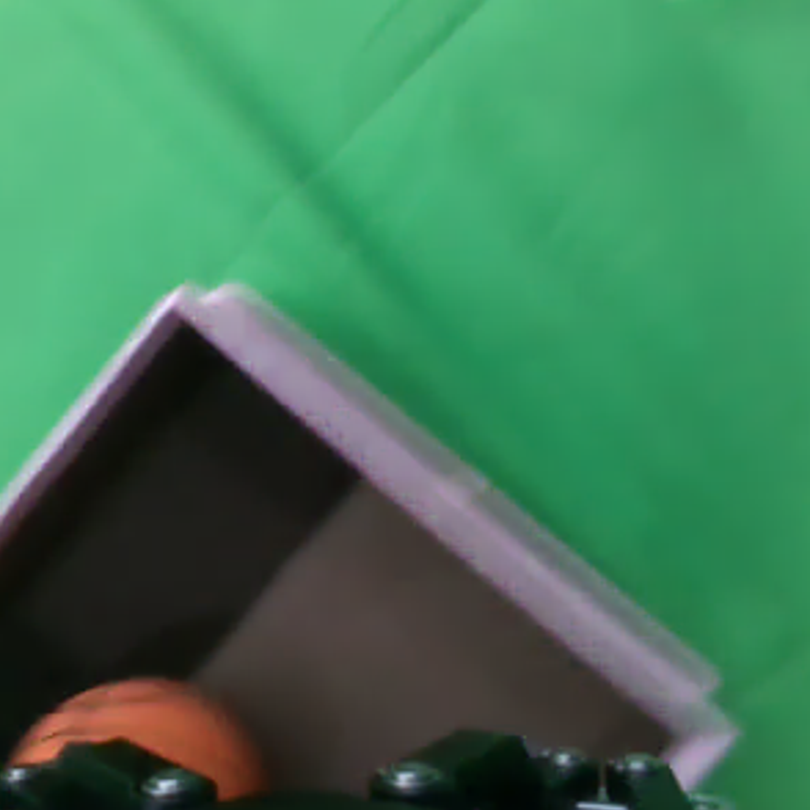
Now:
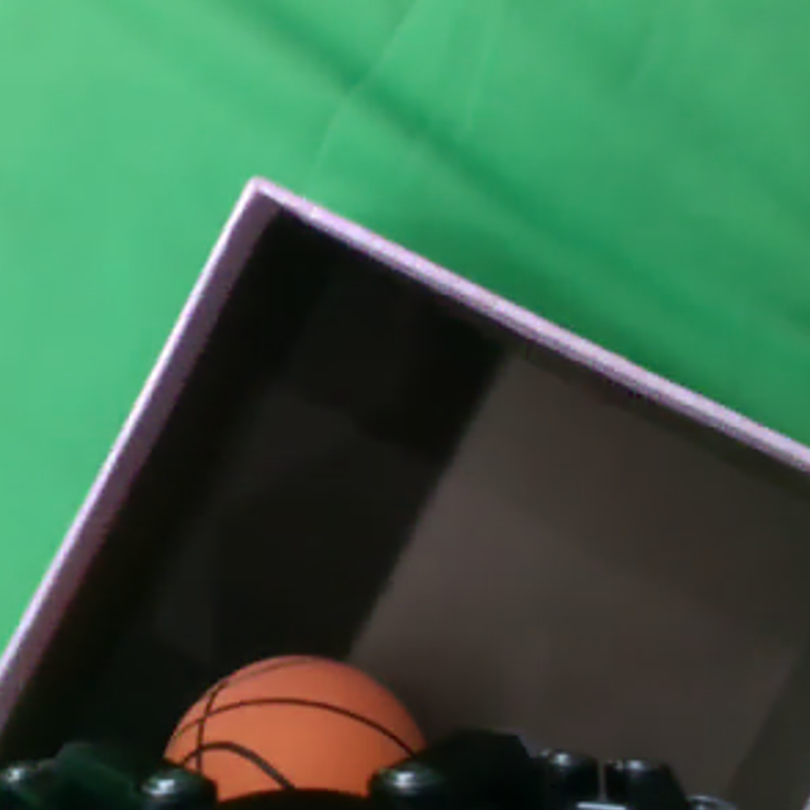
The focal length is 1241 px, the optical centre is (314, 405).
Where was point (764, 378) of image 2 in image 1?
[594, 527]
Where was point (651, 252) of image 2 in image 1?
[526, 393]
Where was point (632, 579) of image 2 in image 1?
[440, 674]
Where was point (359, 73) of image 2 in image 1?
[310, 167]
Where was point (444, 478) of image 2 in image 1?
[301, 549]
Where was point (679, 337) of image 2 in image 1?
[531, 474]
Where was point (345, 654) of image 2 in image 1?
[180, 683]
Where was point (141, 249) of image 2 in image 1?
[80, 279]
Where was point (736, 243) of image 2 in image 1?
[600, 404]
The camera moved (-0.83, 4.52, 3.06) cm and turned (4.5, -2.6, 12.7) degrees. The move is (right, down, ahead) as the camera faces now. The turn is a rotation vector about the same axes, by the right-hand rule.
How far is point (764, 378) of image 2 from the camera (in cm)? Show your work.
In image 1: (594, 527)
Lens distortion: small
Corrected for the turn = (594, 527) rotated by (-4.5, 2.6, -12.7) degrees = (688, 555)
Shift in y = 555 - 378 = 177 px
Pixels from centre = 555 - 405 = 150 px
Depth = (focal length × move down - pixels from centre × move ahead) / shift = (1241 × 4.52 - 150 × 3.06) / 177 = (5609.32 - 459) / 177 = 5150.32 / 177 = 29.1 cm
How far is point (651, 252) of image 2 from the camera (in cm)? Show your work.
In image 1: (526, 393)
Lens distortion: small
Corrected for the turn = (526, 393) rotated by (-4.5, 2.6, -12.7) degrees = (587, 437)
Shift in y = 437 - 252 = 185 px
Pixels from centre = 437 - 405 = 32 px
Depth = (focal length × move down - pixels from centre × move ahead) / shift = (1241 × 4.52 - 32 × 3.06) / 185 = (5609.32 - 97.92) / 185 = 5511.4 / 185 = 29.8 cm
